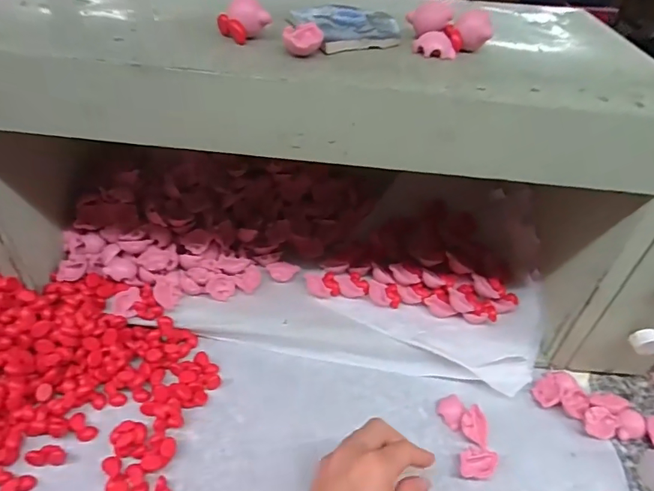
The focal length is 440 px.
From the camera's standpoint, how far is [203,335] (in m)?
0.488

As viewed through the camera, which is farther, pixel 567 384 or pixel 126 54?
pixel 567 384

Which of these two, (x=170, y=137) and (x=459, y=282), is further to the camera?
(x=459, y=282)

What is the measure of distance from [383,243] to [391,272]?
5.9 centimetres

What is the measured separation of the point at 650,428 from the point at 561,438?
0.093m

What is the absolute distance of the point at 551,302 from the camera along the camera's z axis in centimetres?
47.0

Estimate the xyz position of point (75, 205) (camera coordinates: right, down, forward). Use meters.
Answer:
(-0.292, -0.046, 0.511)

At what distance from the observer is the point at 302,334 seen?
18.86 inches

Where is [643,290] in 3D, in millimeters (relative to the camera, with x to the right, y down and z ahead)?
(283, 40, 393)

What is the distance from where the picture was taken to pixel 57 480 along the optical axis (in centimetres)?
37.6

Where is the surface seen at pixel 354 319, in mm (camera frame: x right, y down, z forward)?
(31, 82, 489)

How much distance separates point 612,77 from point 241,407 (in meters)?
0.427

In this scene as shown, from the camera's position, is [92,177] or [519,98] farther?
[92,177]

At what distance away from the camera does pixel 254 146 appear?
330 mm

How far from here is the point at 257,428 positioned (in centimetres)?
42.0

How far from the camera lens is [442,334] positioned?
0.480 metres

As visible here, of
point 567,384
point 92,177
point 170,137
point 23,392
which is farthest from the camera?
point 92,177

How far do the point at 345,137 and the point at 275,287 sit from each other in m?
0.244

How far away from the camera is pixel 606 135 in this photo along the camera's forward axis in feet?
0.968

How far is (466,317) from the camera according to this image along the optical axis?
497mm

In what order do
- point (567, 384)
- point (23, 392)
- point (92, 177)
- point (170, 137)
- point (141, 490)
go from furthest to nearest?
1. point (92, 177)
2. point (567, 384)
3. point (23, 392)
4. point (141, 490)
5. point (170, 137)

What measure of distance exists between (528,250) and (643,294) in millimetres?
145

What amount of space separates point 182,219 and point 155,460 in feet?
0.857
